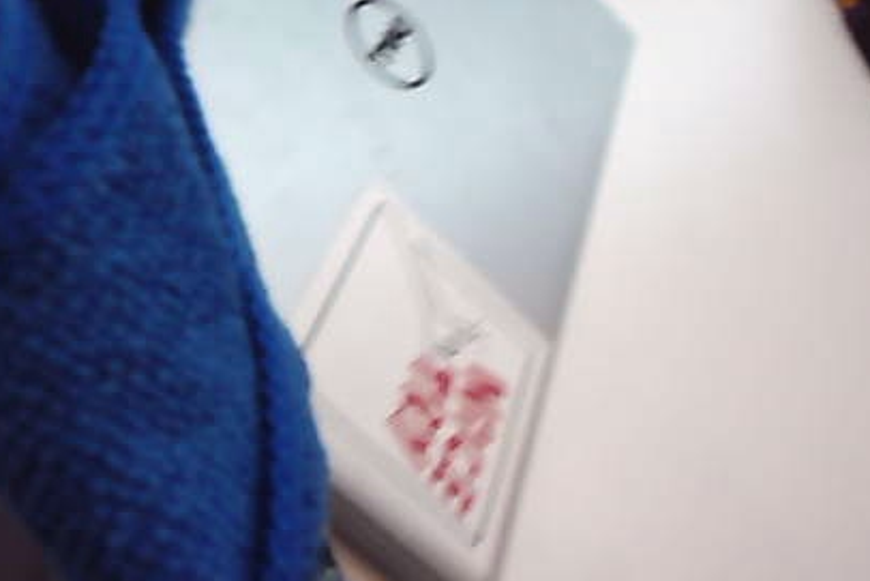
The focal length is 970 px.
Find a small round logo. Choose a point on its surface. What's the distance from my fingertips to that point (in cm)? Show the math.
Where the fingertips would meet: pixel (274, 562), depth ≈ 9.5 cm
Small round logo: pixel (386, 39), depth ≈ 37.4 cm
Ahead = object depth - fingertip depth = 37.4 - 9.5 = 27.9 cm
Right of the fingertips ≈ 1.6 cm
Down from the fingertips ≈ -8.9 cm
Total distance = √(ahead² + right² + down²) = √(27.9² + 1.6² + (-8.9)²) = 29.3 cm
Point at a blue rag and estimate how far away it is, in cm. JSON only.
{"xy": [110, 367], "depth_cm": 9.6}
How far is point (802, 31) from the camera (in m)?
0.768
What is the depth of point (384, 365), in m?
0.294
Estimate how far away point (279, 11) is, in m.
0.340
